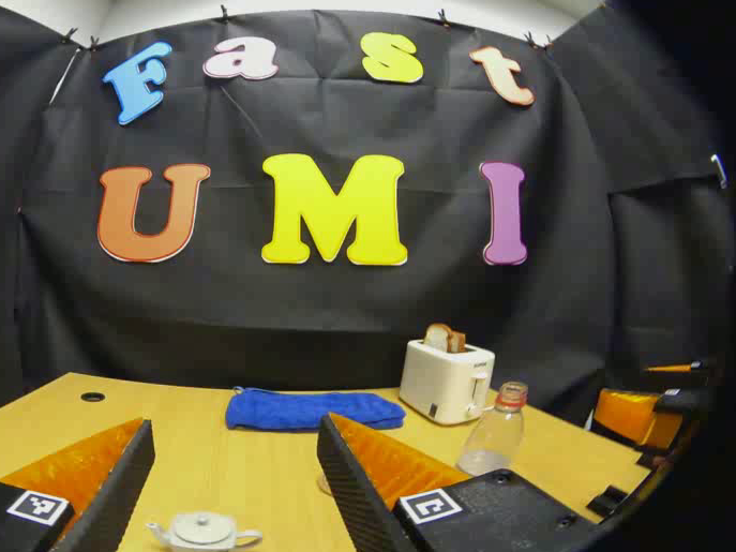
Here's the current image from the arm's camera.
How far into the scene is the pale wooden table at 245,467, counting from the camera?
Its depth is about 15.0 in.
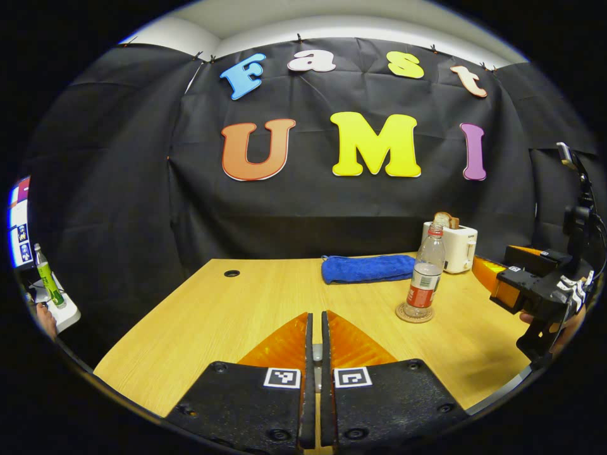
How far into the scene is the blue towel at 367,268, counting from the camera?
Its depth is about 22.3 in.
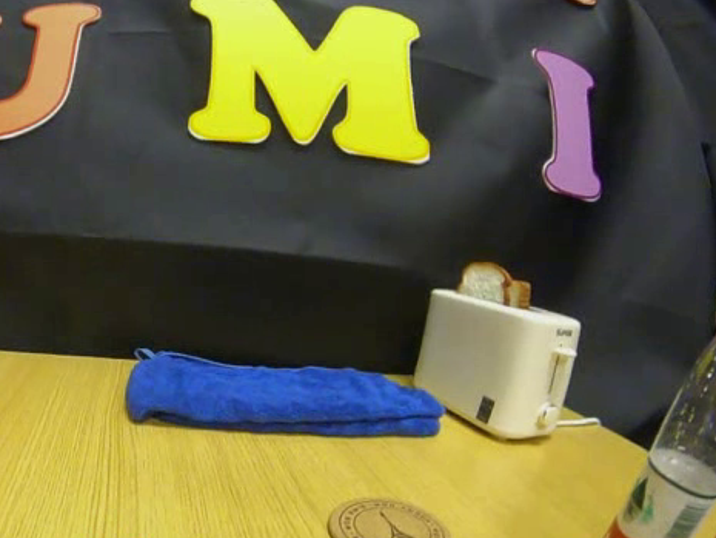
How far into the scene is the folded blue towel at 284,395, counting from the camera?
Its depth is about 18.8 in.
